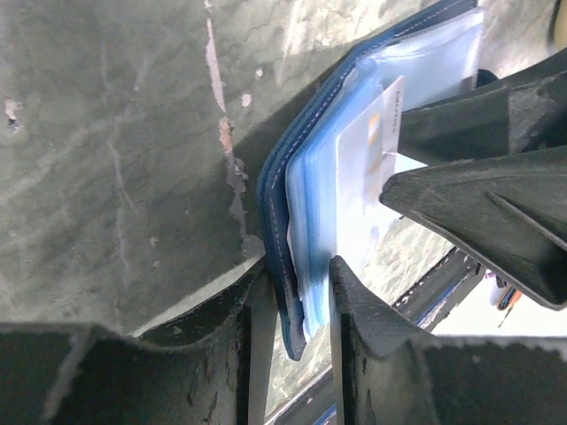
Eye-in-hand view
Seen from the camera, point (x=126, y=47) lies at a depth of 92 mm.
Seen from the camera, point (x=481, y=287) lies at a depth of 493 mm.
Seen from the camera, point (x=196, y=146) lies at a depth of 116 mm.
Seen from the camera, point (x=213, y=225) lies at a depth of 135 mm.
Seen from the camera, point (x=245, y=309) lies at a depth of 92 mm.
